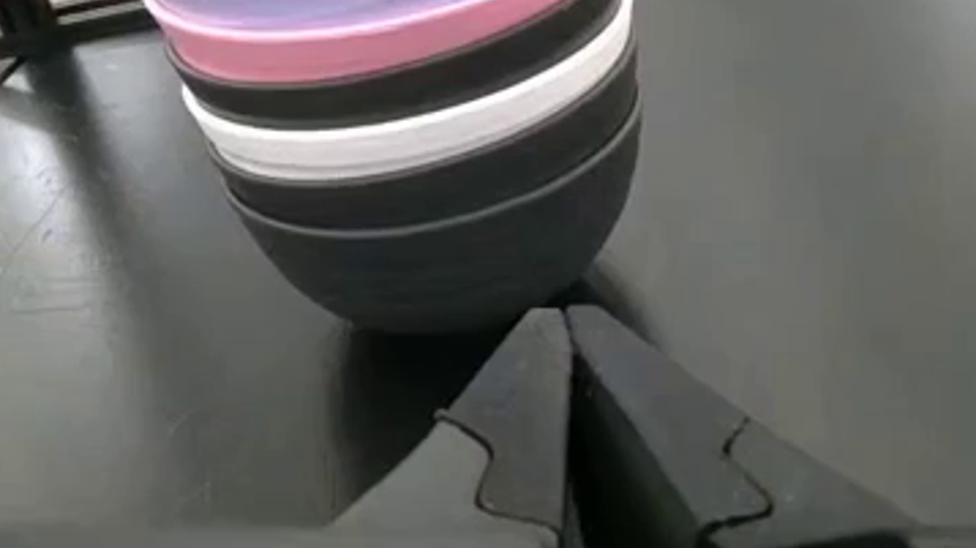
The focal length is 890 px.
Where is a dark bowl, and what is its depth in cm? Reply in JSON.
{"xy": [451, 274], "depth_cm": 26.6}
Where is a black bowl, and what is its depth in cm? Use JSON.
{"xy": [421, 88], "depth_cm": 23.7}
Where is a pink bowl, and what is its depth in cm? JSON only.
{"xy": [323, 53], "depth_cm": 23.1}
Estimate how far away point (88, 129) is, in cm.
57.3
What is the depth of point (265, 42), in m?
0.232
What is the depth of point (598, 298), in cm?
33.8
